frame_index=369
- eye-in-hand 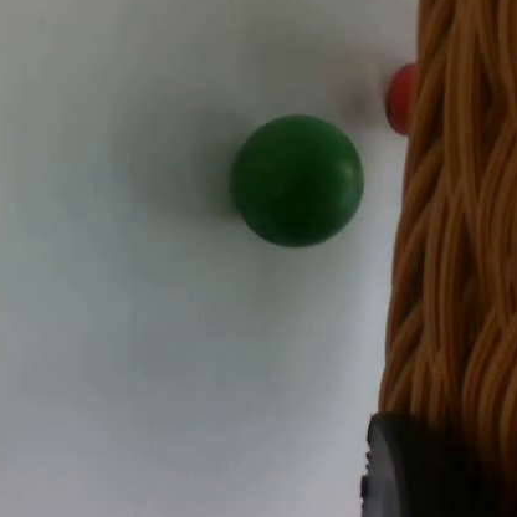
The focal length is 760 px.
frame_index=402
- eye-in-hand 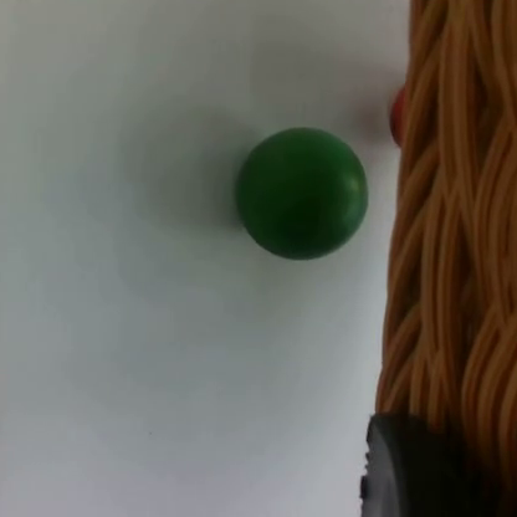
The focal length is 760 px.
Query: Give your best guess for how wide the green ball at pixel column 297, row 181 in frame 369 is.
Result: ~4.5 cm
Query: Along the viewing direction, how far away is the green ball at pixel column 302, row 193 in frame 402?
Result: ~25.4 cm
